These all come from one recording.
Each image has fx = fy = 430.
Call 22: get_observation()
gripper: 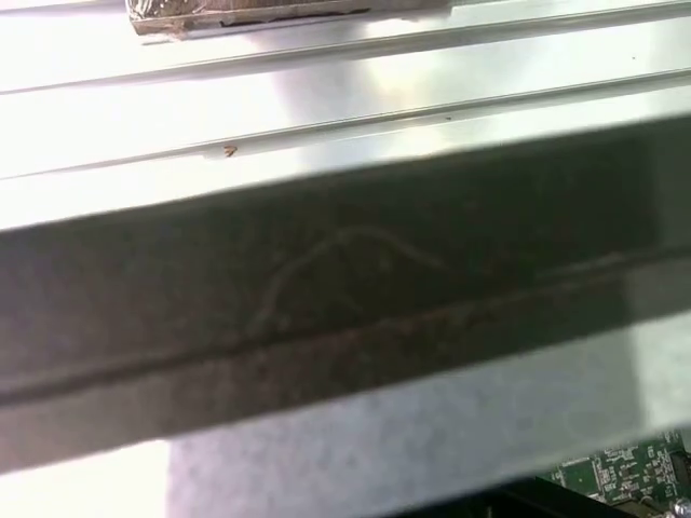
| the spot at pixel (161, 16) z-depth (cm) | 19.6 |
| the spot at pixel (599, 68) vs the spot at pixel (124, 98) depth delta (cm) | 3.2 |
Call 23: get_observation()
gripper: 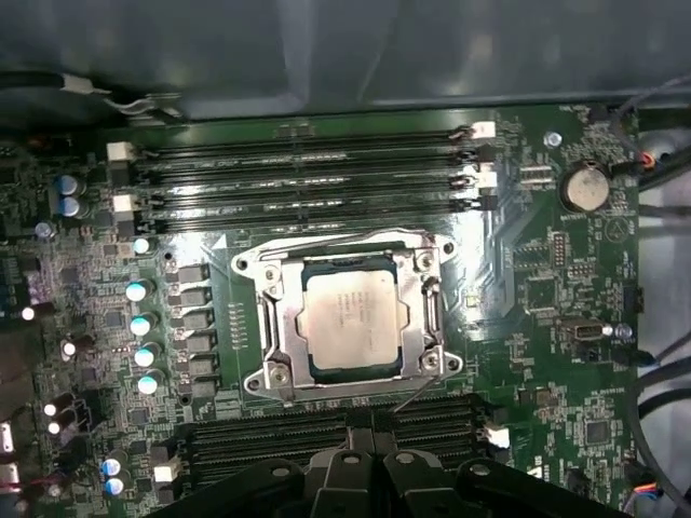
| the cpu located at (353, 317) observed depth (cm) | 19.2 |
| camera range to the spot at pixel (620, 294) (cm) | 21.1 |
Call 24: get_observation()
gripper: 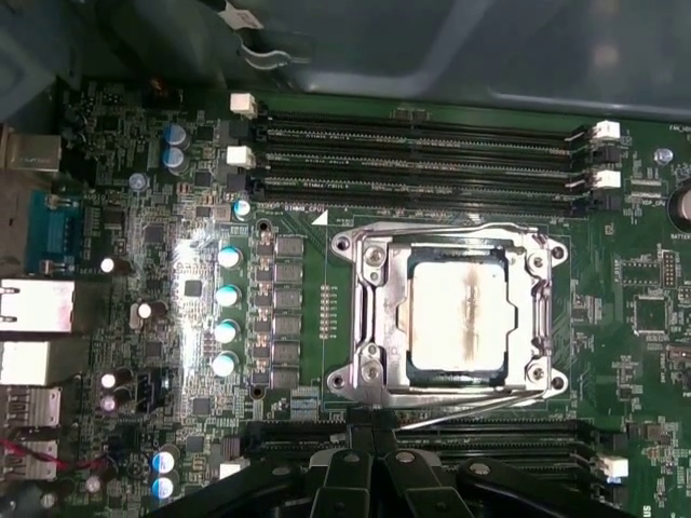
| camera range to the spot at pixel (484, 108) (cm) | 18.7 |
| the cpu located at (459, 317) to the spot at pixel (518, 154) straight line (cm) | 7.6 |
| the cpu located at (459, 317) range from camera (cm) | 17.3 |
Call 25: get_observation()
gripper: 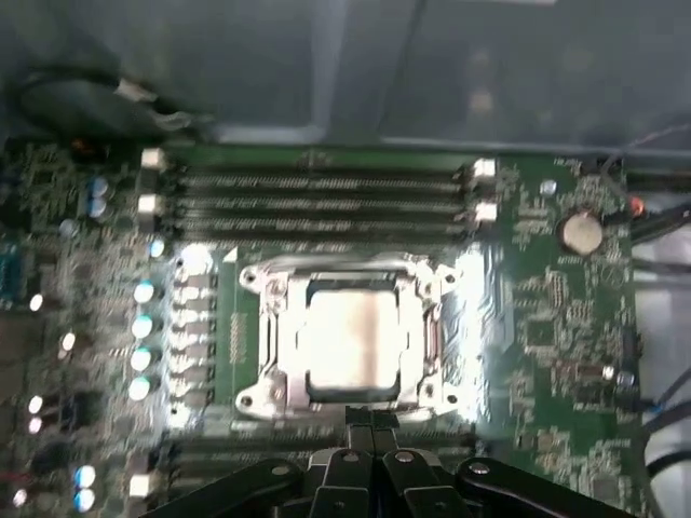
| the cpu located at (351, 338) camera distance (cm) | 19.3 |
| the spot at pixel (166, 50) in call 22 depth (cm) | 20.4 |
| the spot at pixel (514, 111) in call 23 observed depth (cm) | 19.7 |
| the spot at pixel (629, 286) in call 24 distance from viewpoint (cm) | 19.1 |
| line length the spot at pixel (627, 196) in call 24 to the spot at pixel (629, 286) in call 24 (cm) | 4.1 |
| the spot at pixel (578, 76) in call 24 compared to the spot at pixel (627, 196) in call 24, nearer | spot at pixel (578, 76) in call 24 |
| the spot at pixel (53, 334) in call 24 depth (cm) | 14.2 |
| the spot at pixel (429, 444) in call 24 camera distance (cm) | 17.4 |
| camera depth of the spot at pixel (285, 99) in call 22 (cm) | 21.1 |
